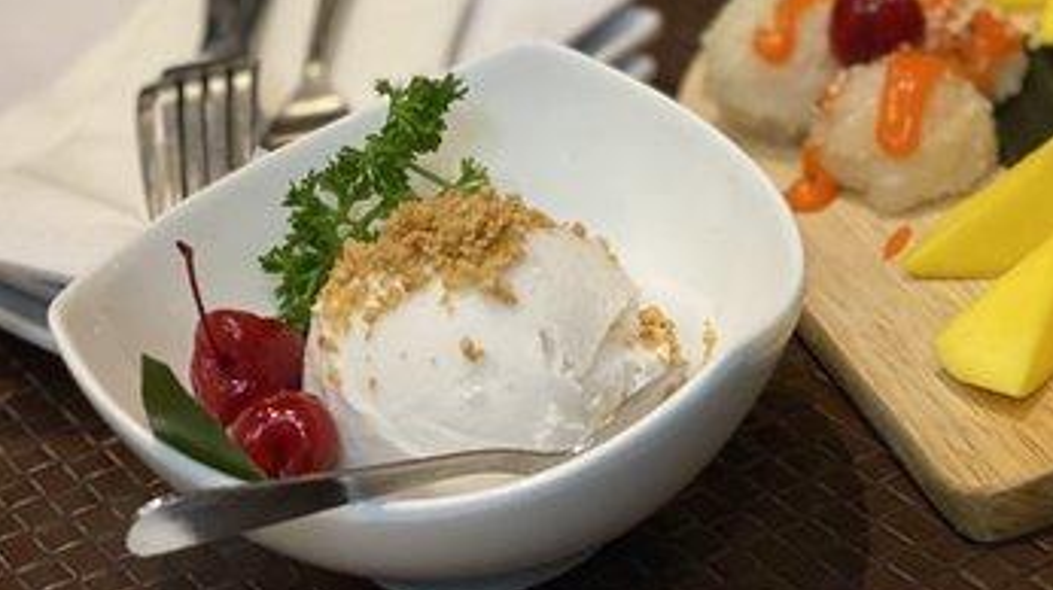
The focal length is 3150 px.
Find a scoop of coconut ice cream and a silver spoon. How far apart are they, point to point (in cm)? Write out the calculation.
Scoop of coconut ice cream: pixel (479, 333), depth ≈ 61.1 cm
Silver spoon: pixel (354, 482), depth ≈ 58.3 cm
Offset in the image plane ≈ 3.3 cm
Depth offset = 61.1 - 58.3 = 2.8 cm
Distance = sqrt(offset in the image plane^2 + depth offset^2) = sqrt(3.3^2 + 2.8^2) = 4.3 cm
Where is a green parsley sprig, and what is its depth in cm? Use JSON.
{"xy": [363, 193], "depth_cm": 64.1}
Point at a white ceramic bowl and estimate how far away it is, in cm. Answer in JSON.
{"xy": [567, 174], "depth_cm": 69.6}
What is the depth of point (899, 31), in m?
0.74
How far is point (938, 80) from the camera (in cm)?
72.7
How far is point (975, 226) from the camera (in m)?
0.69
